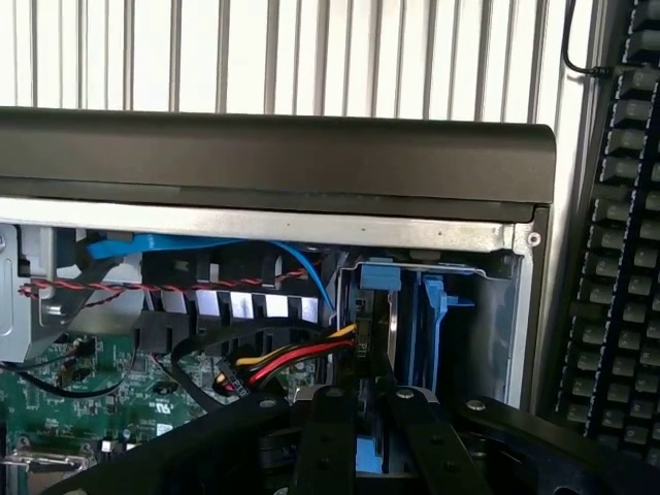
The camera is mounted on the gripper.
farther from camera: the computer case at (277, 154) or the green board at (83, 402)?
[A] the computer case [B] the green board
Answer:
B
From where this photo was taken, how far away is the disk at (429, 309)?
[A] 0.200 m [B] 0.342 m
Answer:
A
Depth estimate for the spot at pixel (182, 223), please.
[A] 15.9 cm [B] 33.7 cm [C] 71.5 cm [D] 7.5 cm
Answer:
A
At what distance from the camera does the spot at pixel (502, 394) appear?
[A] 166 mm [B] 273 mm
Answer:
A
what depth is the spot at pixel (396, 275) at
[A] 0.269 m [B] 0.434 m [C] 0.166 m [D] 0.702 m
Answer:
C
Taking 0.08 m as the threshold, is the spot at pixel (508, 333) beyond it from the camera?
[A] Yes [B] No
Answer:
A
